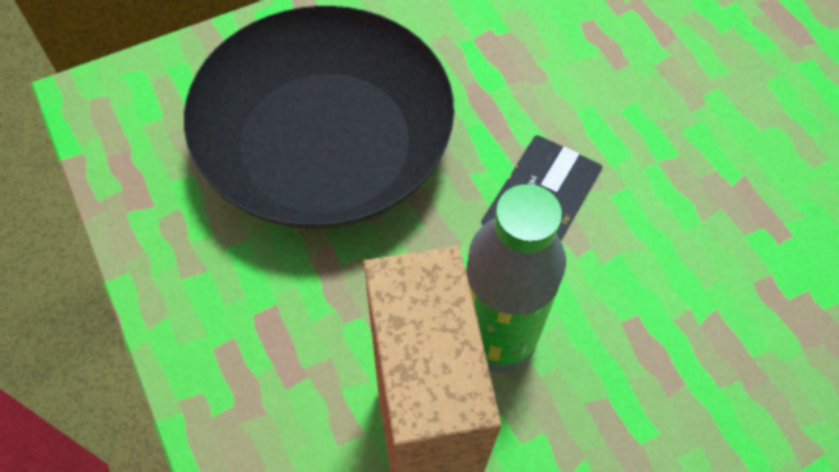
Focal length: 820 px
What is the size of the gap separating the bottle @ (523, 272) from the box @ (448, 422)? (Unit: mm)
21 mm
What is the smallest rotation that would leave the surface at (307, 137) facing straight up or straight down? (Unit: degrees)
0 degrees
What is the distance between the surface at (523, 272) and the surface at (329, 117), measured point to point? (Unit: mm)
244 mm
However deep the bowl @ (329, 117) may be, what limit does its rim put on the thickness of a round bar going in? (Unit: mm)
177 mm
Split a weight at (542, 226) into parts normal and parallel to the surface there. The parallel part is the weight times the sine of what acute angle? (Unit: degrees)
0 degrees
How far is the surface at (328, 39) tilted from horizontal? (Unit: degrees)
48 degrees
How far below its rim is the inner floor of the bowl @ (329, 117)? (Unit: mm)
39 mm
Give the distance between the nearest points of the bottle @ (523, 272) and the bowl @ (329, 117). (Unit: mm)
69 mm
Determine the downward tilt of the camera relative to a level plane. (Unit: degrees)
62 degrees
